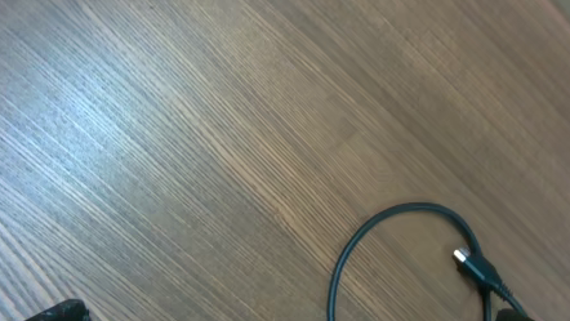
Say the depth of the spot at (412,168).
The depth is 34.3 cm.
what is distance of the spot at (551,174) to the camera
38.6 cm, roughly.
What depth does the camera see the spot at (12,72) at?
Estimated at 27.3 cm.
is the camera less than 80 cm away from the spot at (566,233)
Yes.
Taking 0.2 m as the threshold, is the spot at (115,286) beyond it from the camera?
Yes.
